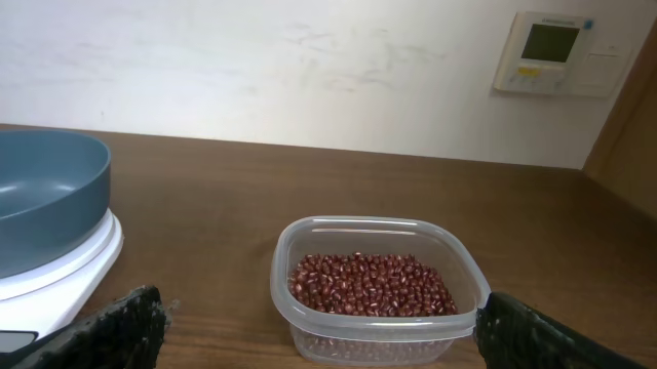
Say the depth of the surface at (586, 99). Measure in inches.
In this image, the depth of the surface at (586, 99) is roughly 23.8 inches.
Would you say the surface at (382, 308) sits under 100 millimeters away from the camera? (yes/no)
no
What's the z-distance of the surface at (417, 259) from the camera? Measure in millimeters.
The distance from the camera to the surface at (417, 259) is 305 millimeters.
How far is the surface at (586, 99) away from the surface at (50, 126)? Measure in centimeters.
As the crow flies, the surface at (586, 99) to the surface at (50, 126) is 97.0 centimeters.
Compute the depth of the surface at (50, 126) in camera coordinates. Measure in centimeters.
The surface at (50, 126) is at a depth of 58.9 centimeters.
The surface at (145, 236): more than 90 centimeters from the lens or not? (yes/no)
no
